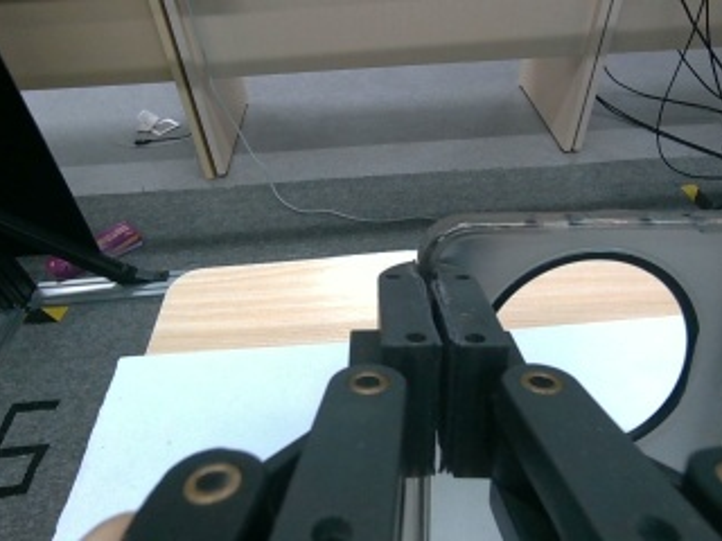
### Which is nearest the camera out of the spot at pixel <138, 492> and the spot at pixel <373, 402>? Tell me briefly.
That's the spot at pixel <373, 402>.

### Report the depth value at the spot at pixel <716, 456>. (in centimetres) Tell me briefly.
It's about 5.5 cm away.

### Please report the distance between the lens and the spot at pixel <163, 50>. (in centimetres) Tell me briefly.
I'd estimate 138.5 cm.

